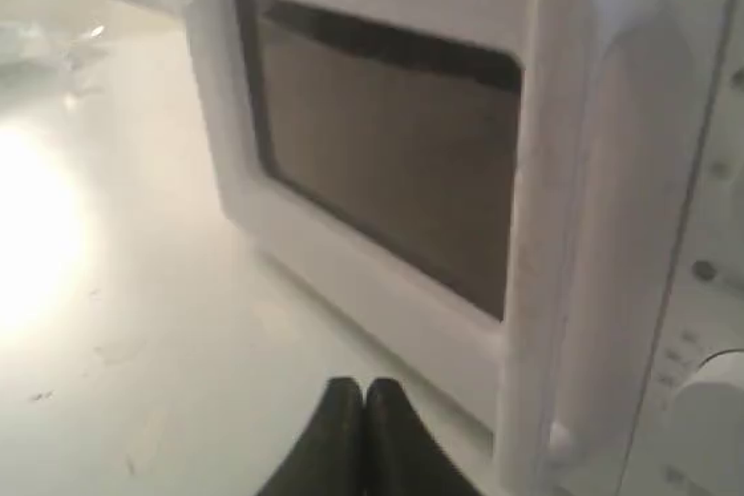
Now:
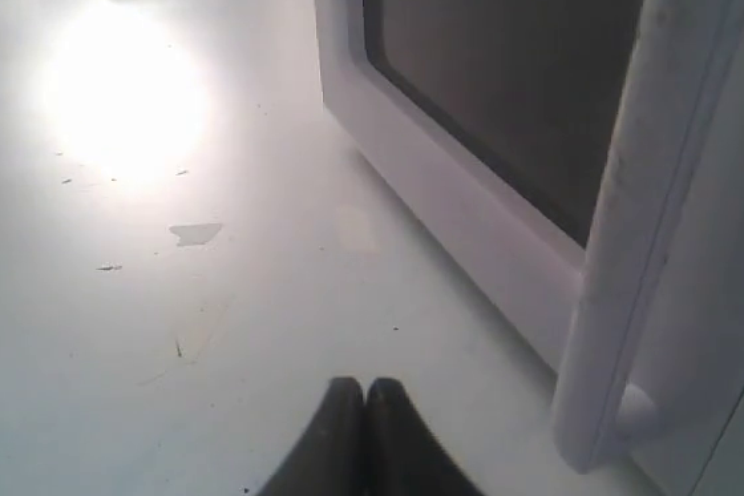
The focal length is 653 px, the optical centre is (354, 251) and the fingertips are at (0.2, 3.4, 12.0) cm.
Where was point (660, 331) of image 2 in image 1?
[568, 374]
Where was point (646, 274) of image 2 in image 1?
[555, 333]
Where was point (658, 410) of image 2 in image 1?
[575, 437]
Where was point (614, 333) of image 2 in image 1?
[538, 381]
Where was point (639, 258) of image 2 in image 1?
[549, 322]
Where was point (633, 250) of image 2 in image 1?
[543, 316]
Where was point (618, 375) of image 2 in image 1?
[546, 414]
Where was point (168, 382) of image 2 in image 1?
out of view
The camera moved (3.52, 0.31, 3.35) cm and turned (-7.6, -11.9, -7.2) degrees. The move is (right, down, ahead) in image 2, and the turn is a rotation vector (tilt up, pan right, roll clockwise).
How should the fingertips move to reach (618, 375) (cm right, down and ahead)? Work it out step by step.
Match in image 1: (546, 414)
Lens distortion: small
Corrected for the turn = (546, 414) rotated by (7.6, 11.9, 7.2) degrees = (679, 367)
Parallax in x = 679 - 618 = 61 px
Pixels from centre = 679 - 354 = 325 px
Depth = (focal length * move right - pixels from centre * move ahead) / parallax = (653 * 3.52 - 325 * 3.35) / 61 = (2298.56 - 1088.75) / 61 = 1209.81 / 61 = 19.8 cm
Right of the camera = (x - centre x) * depth / focal length = (618 - 354) * 19.8 / 653 = 8.0 cm
Down from the camera = (y - centre y) * depth / focal length = (375 - 251) * 19.8 / 653 = 3.8 cm
From the fingertips = (right, down, depth) - fingertips = (8.0, 3.8, 19.8) - (0.2, 3.4, 12.0) = (7.8, 0.4, 7.8) cm
Between the fingers? no
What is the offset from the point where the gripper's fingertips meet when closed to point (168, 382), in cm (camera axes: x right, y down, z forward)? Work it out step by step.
Match in image 1: out of view, so can't triangulate
Depth by eye: about 29.7 cm
Right of the camera = (x - centre x) * depth / focal length = (168 - 354) * 29.7 / 653 = -8.5 cm
Down from the camera = (y - centre y) * depth / focal length = (382 - 251) * 29.7 / 653 = 6.0 cm
From the fingertips = (right, down, depth) - fingertips = (-8.5, 6.0, 29.7) - (0.2, 3.4, 12.0) = (-8.7, 2.6, 17.7) cm
Between the fingers? no
